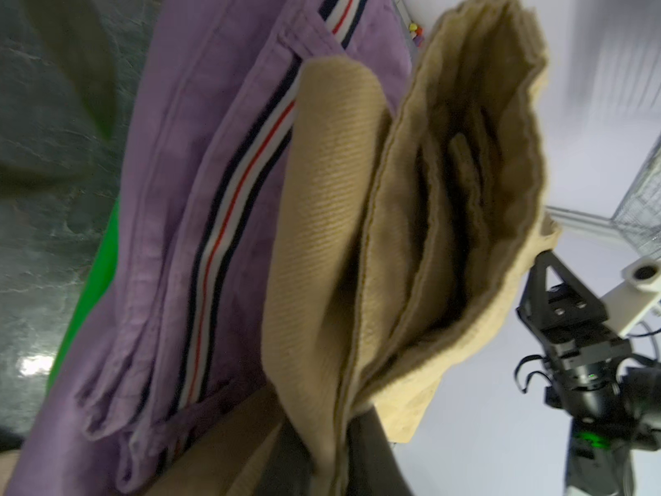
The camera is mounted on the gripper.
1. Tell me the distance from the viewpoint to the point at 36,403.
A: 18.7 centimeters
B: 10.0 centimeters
A
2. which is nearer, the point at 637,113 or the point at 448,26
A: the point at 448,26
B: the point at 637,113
A
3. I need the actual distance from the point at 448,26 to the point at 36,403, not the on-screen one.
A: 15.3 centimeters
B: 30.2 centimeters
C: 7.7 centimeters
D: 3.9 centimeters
B
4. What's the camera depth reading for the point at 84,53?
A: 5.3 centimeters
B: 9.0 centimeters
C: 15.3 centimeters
C
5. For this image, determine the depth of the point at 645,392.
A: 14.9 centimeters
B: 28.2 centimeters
B
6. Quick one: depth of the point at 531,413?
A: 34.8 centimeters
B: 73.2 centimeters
B
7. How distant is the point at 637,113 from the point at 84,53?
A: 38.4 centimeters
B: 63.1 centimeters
B
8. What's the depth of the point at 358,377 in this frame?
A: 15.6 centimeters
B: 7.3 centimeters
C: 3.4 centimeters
B
